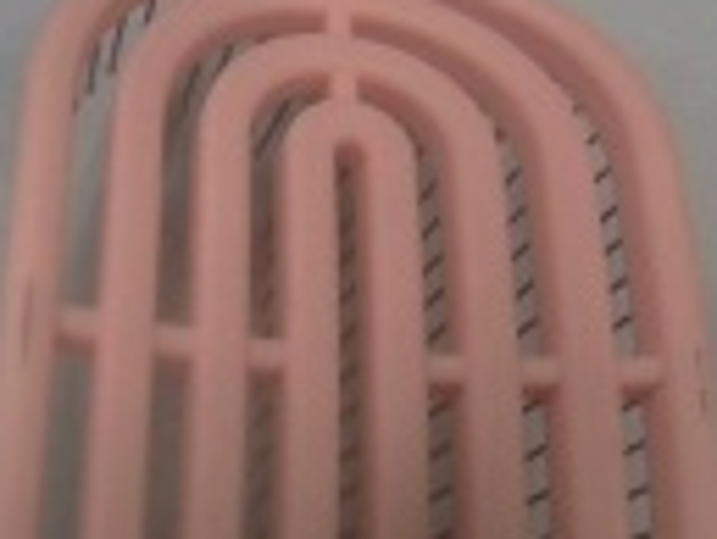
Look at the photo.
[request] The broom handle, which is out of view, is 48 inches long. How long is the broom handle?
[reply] The broom handle is 48 inches long.
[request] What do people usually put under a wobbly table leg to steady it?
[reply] A folded piece of paper or cardboard
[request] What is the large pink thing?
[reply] It looks like the back of a vented plastic hairbrush.
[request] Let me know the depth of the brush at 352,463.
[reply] 4.8 in.
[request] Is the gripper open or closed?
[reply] Can't tell, no gripper is visible
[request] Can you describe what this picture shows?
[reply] A blurry close-up shows a pink plastic object with nested arched ribs and open slots, with short dark marks showing through the gaps against a grey background.
